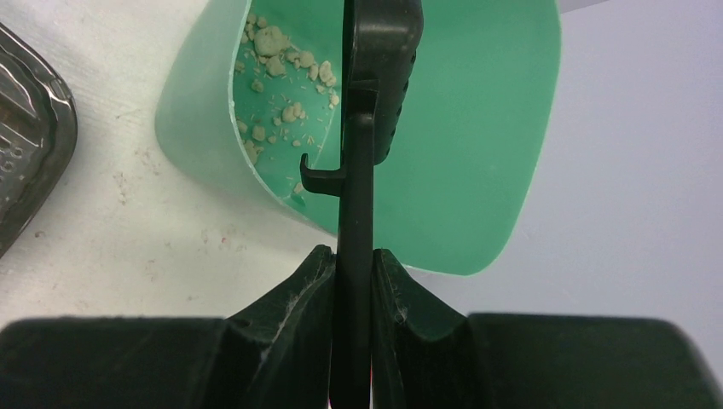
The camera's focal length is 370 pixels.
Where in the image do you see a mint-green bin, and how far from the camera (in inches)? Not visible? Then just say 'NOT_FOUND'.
(x=477, y=128), 11.7 inches

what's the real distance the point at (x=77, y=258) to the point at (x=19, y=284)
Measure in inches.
Approx. 1.6 inches.

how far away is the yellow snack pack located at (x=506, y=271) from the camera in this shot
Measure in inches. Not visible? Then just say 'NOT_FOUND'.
NOT_FOUND

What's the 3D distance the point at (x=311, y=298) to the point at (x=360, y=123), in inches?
Approx. 3.5 inches.

